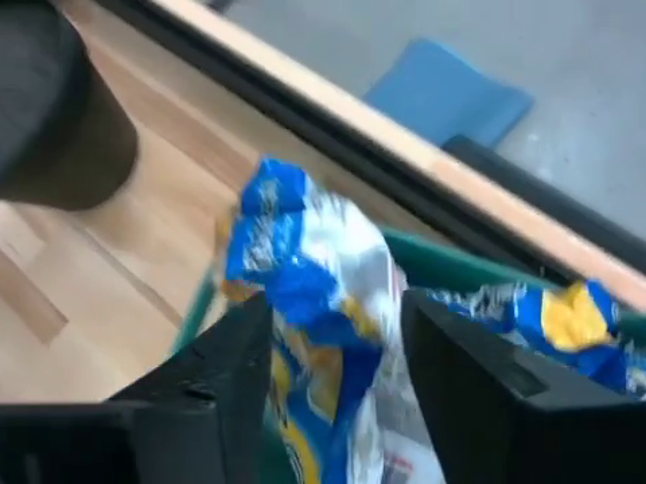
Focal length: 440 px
- Tell me the distance between the camera and pixel <218, 104>. Tell me briefly.
- The z-distance from the camera to pixel <218, 104> is 279 mm.
- Is pixel <604, 81> out past 2000 mm from the camera? Yes or no?
- No
- Hey, which is nearer the camera, pixel <569, 67> or the blue-and-white shiny plastic noodle packet at <315, 291>? Answer in a sentence.
- Between pixel <569, 67> and the blue-and-white shiny plastic noodle packet at <315, 291>, the one that comes first in depth is the blue-and-white shiny plastic noodle packet at <315, 291>.
- Guess how far pixel <592, 84> is from the lens. Tell me briefly.
- The distance from the camera to pixel <592, 84> is 1062 mm.
- Tell me how far it is between pixel <218, 104> and the blue-and-white shiny plastic noodle packet at <315, 291>. Answer in a sentence.
- The blue-and-white shiny plastic noodle packet at <315, 291> lies at a distance from pixel <218, 104> of about 192 mm.
- Need to know the nearer one: pixel <568, 141> or pixel <364, 199>. Answer in a sentence.
- In the depth comparison of pixel <568, 141> and pixel <364, 199>, the closer one is pixel <364, 199>.
- Let me know the depth of pixel <466, 215>. Tell me briefly.
- Pixel <466, 215> appears at a camera distance of 243 mm.
